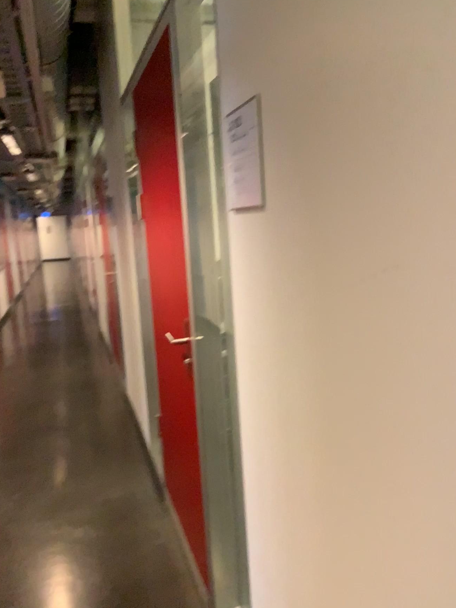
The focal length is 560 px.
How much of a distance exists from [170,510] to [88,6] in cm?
342

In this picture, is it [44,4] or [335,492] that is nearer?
[335,492]

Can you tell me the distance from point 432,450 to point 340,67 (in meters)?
0.51

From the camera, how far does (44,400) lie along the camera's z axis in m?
4.81

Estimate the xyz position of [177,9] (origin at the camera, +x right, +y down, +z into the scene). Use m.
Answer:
(-0.16, -0.92, 1.74)

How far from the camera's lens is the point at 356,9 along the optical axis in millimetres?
716

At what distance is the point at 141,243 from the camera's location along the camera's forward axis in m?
3.10

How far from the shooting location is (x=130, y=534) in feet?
8.83

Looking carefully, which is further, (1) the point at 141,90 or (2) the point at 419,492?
(1) the point at 141,90

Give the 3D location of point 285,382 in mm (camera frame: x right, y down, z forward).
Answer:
(113, 153, 1107)

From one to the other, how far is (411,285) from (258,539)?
0.98m

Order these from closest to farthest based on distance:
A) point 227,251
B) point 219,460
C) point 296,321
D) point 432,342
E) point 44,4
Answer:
point 432,342, point 296,321, point 227,251, point 219,460, point 44,4

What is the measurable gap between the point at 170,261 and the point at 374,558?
155cm

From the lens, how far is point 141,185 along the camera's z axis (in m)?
2.71

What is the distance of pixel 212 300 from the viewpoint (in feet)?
6.08

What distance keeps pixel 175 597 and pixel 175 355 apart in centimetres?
95

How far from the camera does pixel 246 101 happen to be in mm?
1154

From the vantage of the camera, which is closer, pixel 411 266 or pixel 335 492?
pixel 411 266

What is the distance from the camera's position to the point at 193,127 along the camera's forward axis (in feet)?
5.79

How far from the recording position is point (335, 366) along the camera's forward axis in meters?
0.88

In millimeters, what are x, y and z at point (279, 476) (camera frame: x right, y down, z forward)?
(109, 363, 1188)

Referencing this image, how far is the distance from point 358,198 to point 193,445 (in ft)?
5.06

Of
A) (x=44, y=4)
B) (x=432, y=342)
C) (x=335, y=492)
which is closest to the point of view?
(x=432, y=342)
